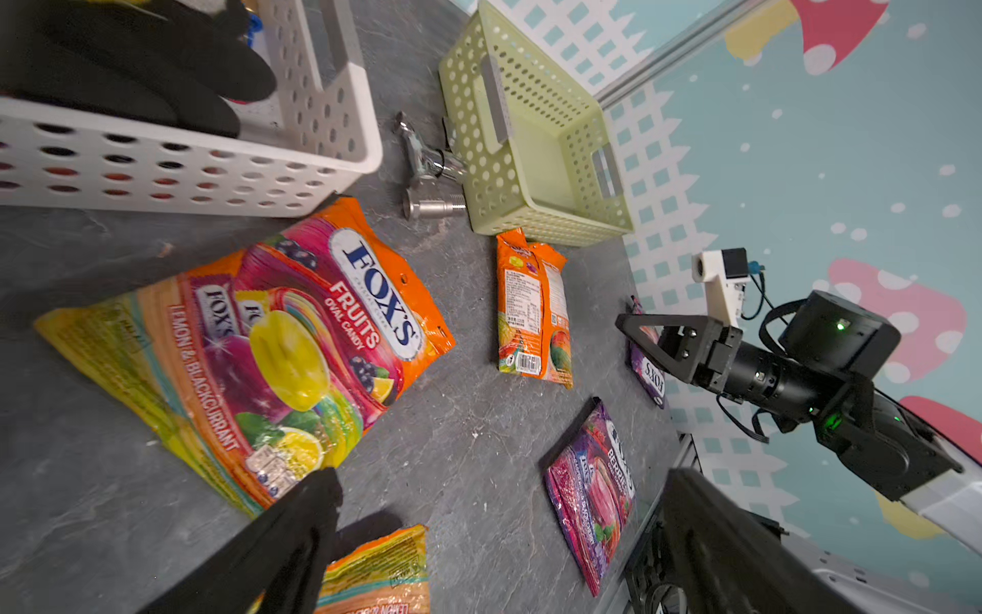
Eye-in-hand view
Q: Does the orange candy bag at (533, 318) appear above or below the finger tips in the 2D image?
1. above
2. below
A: 1.
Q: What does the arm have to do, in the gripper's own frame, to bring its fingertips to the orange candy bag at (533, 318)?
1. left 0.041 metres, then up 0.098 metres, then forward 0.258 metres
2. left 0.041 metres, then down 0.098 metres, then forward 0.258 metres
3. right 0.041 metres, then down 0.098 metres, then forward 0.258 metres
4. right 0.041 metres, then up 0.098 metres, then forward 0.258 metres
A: 3.
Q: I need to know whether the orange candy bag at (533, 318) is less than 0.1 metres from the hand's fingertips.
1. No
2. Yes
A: 1.
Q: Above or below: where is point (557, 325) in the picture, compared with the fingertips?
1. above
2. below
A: 1.
